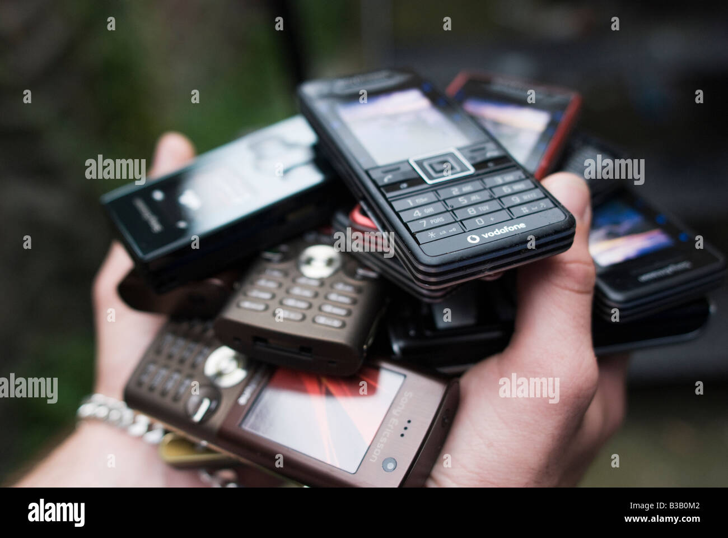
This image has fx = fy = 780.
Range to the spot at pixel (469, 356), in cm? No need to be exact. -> That's 23 centimeters.
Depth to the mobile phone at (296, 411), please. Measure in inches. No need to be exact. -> 9 inches, roughly.
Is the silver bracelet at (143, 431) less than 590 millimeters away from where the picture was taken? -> yes
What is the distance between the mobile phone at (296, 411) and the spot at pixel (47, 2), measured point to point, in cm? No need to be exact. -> Just about 23 centimeters.
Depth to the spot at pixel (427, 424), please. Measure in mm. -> The depth is 210 millimeters.
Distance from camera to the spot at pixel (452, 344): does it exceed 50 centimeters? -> no
